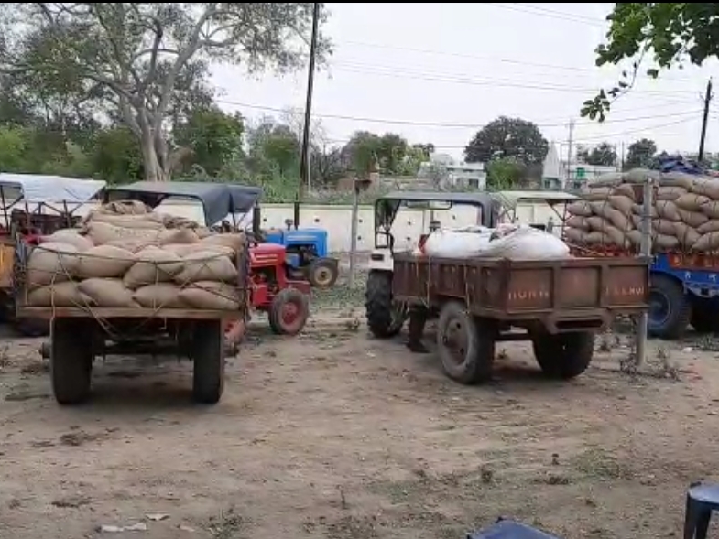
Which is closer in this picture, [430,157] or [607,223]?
[607,223]

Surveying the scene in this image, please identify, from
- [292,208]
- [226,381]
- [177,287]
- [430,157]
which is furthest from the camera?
[430,157]

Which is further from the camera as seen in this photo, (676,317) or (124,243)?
(676,317)

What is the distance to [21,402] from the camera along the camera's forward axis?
316 inches

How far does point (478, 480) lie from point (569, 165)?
4347 cm

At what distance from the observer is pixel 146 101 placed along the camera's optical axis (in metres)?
32.4

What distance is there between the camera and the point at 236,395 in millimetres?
8483

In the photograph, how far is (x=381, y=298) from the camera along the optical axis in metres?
11.9

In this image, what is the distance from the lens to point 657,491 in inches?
230

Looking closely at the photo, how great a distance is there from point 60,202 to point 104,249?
21.8 feet

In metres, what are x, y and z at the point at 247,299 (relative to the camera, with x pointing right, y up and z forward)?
(-0.91, -0.25, 8.09)

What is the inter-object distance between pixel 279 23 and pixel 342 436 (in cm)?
2256

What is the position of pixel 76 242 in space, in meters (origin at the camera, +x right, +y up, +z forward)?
(-2.19, 0.21, 7.69)

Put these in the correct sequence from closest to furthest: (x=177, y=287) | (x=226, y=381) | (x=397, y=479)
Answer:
(x=397, y=479) < (x=177, y=287) < (x=226, y=381)

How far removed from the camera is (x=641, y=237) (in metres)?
10.5

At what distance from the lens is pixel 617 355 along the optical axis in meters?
11.1

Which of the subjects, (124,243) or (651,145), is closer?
(124,243)

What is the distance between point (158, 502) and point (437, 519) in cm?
154

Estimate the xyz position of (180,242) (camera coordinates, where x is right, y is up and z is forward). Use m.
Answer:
(-1.43, 0.22, 7.97)

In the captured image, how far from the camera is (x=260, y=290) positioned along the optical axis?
39.4 feet

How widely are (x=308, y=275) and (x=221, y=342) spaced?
365 inches

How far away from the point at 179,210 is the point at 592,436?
49.8 ft

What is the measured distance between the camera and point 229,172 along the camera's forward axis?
3237 cm
